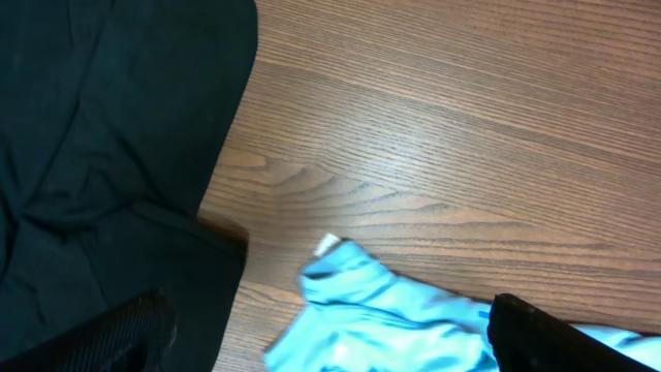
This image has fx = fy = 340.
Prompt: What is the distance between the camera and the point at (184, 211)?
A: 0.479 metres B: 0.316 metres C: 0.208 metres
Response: B

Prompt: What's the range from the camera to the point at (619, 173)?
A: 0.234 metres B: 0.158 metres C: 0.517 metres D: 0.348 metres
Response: D

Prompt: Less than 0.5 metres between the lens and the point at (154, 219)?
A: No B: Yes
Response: B

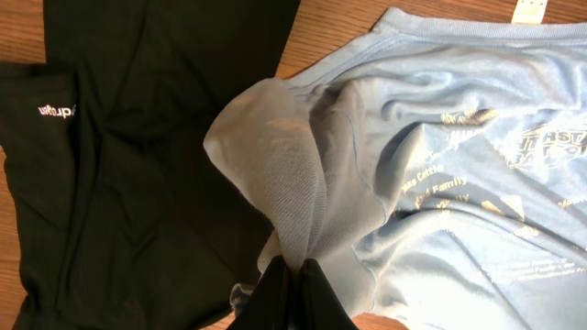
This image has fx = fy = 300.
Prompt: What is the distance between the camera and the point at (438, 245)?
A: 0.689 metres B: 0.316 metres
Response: B

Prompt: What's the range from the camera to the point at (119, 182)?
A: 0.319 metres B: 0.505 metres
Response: A

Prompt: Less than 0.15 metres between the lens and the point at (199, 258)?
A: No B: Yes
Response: A

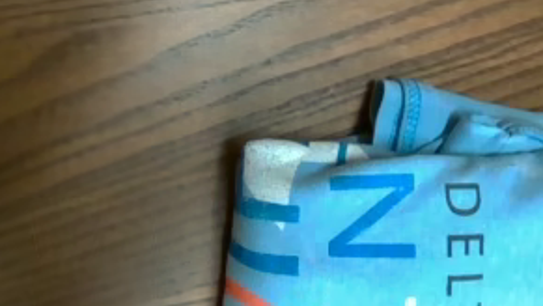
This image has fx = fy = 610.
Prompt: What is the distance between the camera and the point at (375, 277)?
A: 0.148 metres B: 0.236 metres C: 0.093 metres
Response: B

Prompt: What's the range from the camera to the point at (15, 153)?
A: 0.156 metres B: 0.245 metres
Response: B

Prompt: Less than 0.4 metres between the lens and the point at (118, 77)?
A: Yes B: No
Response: A

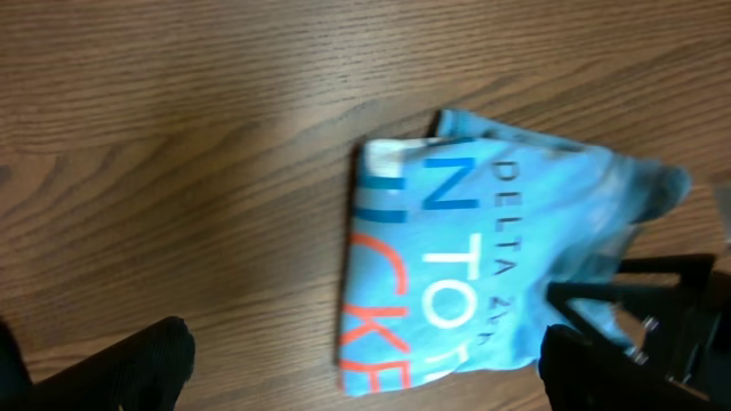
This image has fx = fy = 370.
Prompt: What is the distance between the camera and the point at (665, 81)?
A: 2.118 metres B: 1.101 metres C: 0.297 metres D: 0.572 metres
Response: C

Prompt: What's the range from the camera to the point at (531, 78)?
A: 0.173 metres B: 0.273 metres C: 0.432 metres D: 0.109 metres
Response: B

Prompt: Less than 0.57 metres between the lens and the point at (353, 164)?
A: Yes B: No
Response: A

